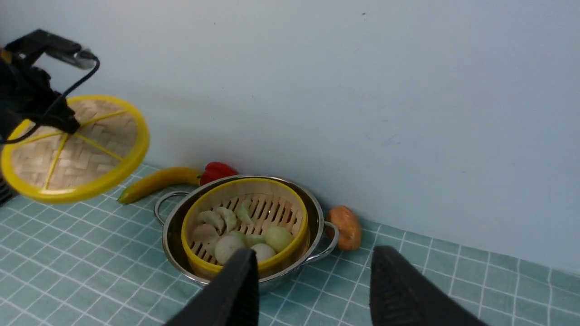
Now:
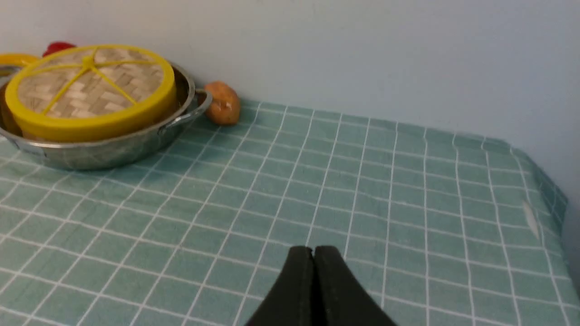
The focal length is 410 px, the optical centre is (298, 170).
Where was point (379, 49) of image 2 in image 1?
[502, 197]
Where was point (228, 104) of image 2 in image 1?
[352, 236]
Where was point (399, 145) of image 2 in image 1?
[521, 290]
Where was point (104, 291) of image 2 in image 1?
out of view
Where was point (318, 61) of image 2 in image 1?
[438, 199]
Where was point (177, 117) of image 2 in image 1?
[310, 257]
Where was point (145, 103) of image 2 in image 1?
[284, 245]
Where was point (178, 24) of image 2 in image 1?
[311, 159]
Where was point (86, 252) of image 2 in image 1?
out of view
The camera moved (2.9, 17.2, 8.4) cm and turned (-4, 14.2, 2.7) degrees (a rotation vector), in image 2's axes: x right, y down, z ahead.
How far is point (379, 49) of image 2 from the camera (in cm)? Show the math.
Match in image 1: (502, 197)
Lens distortion: small
Corrected for the turn = (502, 197) rotated by (4, -14.2, -2.7) degrees = (387, 161)
Shift in y = 161 - 49 = 112 px
Pixels from centre = 161 - 170 = -9 px
Depth = (focal length * move down - pixels from centre * move ahead) / shift = (410 * 17.2 - (-9) * 8.4) / 112 = (7052 - (-75.6)) / 112 = 7127.6 / 112 = 63.6 cm
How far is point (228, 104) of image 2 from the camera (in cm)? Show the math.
Match in image 1: (352, 236)
Lens distortion: small
Corrected for the turn = (352, 236) rotated by (4, -14.2, -2.7) degrees = (252, 206)
Shift in y = 206 - 104 = 102 px
Pixels from centre = 206 - 170 = 36 px
Depth = (focal length * move down - pixels from centre * move ahead) / shift = (410 * 17.2 - 36 * 8.4) / 102 = (7052 - 302.4) / 102 = 6749.6 / 102 = 66.2 cm
